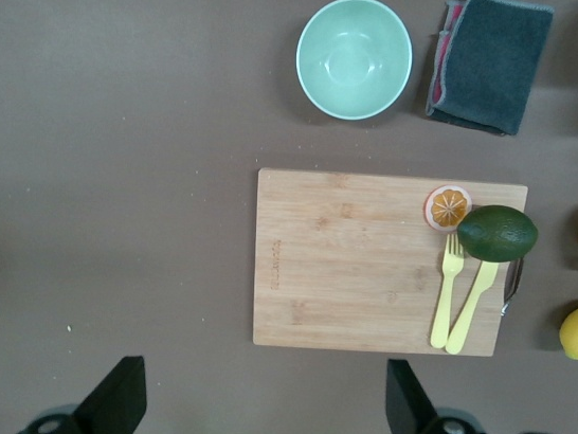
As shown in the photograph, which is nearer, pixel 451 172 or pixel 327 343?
pixel 451 172

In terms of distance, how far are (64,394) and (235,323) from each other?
0.931ft

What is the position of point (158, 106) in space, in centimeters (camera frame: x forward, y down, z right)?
(49.5, -13.3, -15.7)

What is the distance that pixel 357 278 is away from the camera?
0.528m

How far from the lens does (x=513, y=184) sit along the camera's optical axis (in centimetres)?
49.5

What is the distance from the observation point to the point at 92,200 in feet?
1.727

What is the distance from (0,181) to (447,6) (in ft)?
1.909

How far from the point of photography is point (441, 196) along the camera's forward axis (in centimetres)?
49.3

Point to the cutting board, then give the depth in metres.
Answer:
(358, 260), 0.521 metres

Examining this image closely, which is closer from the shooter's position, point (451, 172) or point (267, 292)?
point (451, 172)

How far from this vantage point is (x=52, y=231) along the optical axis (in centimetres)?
53.8

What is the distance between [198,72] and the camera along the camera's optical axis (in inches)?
19.03

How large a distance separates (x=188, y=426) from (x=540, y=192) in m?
0.587

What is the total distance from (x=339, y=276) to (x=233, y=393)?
239mm

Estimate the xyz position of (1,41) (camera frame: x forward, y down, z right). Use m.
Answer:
(0.482, -0.205, -0.335)

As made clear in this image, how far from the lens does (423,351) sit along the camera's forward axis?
55.2 centimetres

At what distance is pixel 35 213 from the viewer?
533 mm

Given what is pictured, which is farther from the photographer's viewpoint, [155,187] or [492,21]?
[155,187]
